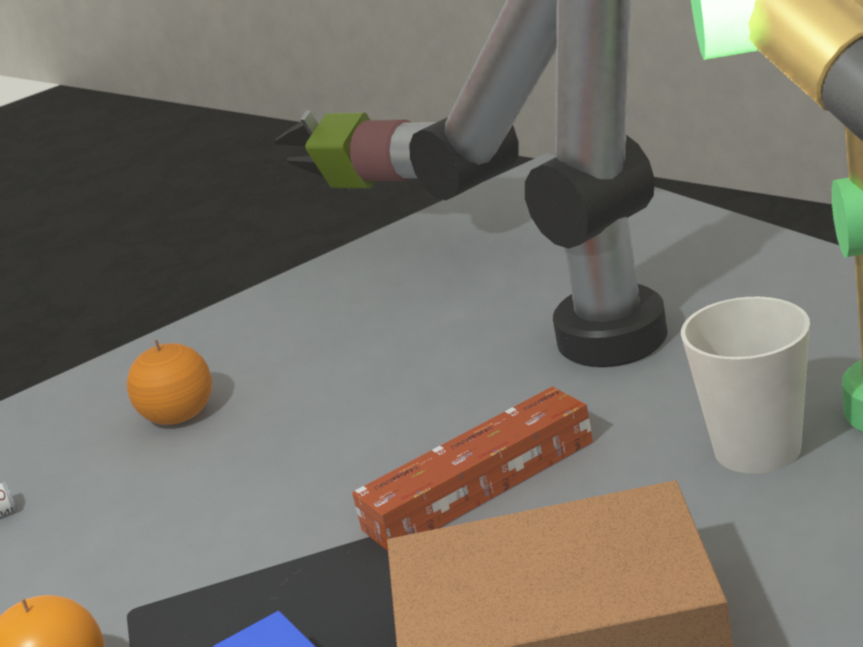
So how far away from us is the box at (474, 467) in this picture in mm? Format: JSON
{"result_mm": 1109}
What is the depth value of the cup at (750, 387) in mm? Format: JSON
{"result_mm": 1049}
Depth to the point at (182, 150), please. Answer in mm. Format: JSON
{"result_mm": 4502}
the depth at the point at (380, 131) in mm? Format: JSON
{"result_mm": 1497}
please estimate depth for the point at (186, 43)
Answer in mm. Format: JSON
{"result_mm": 4741}
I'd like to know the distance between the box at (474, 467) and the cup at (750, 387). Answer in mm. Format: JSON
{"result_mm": 209}
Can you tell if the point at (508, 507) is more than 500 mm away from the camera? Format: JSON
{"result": true}
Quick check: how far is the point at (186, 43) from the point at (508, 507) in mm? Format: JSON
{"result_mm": 3856}
